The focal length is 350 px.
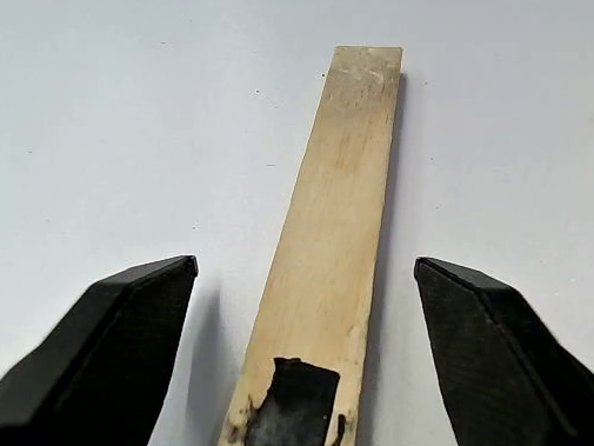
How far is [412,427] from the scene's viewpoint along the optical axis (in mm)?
87

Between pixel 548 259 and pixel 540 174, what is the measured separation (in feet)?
0.100

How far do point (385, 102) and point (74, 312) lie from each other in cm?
11.4

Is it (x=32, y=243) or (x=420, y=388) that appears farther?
(x=32, y=243)

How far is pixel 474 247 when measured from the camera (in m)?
0.109

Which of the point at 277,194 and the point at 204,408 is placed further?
the point at 277,194

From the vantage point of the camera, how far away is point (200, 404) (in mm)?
95

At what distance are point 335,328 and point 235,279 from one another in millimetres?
40

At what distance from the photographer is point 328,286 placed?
0.306ft

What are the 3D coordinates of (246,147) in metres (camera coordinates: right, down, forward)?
(-0.019, -0.028, 0.137)

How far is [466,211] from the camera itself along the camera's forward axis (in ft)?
0.379

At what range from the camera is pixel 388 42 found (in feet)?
0.528

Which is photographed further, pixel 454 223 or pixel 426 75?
pixel 426 75

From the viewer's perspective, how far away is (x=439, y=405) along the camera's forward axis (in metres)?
0.089

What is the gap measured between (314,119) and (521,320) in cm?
9.4

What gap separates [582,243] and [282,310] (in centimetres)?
9.5

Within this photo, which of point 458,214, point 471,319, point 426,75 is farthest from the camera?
point 426,75

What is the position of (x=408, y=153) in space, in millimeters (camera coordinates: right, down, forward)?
(41, -25, 129)

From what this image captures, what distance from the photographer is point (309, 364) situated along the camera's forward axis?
3.24 inches

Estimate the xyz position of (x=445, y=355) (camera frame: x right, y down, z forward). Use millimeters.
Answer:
(32, 29, 75)

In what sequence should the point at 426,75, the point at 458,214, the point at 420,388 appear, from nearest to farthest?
1. the point at 420,388
2. the point at 458,214
3. the point at 426,75

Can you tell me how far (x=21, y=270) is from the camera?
118mm

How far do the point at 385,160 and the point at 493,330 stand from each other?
67mm
